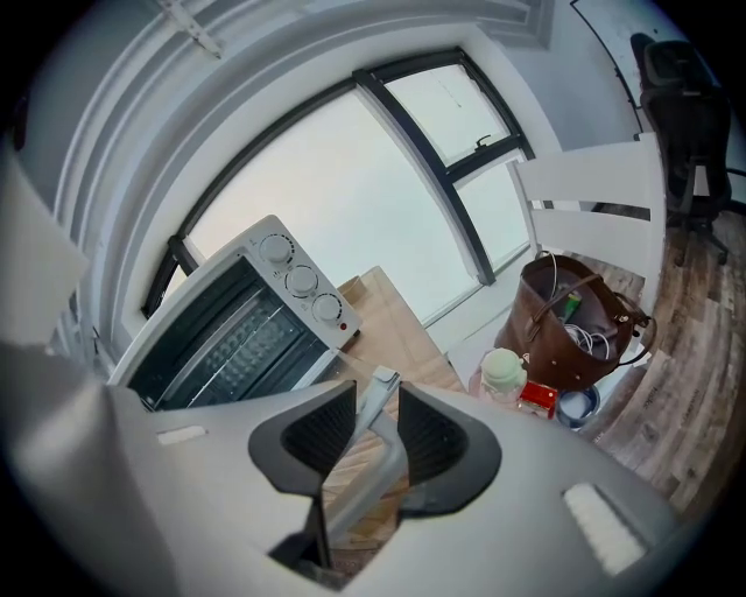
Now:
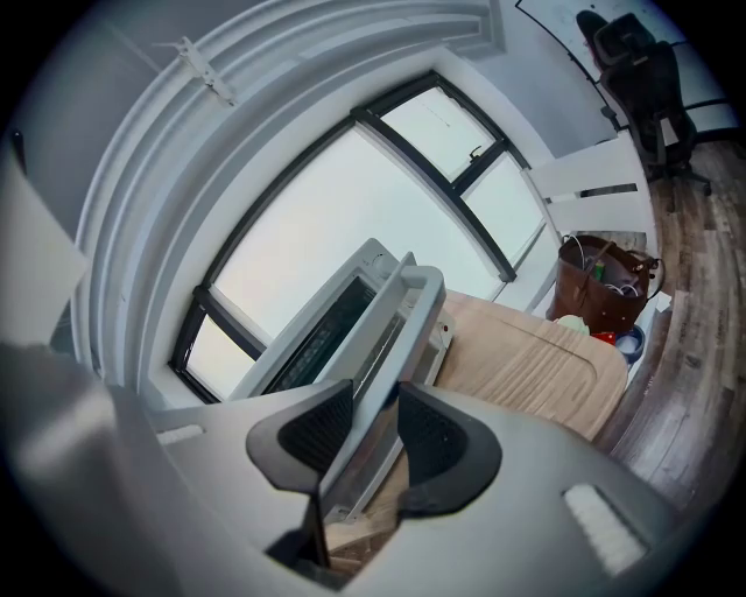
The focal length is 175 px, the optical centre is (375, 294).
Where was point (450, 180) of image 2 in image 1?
[446, 164]
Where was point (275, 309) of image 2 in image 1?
hidden
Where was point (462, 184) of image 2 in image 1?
[458, 171]
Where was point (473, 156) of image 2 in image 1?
[480, 145]
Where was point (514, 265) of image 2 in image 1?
[496, 269]
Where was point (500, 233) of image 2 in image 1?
[490, 233]
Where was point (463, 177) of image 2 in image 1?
[461, 164]
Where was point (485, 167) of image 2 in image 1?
[490, 159]
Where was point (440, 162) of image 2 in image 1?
[440, 143]
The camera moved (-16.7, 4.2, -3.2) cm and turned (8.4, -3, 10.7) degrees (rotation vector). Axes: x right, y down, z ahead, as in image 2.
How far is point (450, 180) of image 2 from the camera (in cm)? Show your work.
Same point in image 1: (446, 164)
Lens distortion: too large to triangulate
Depth ≈ 105.7 cm
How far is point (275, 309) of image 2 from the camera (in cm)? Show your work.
Same point in image 1: hidden, so can't triangulate
Depth ≈ 111.0 cm
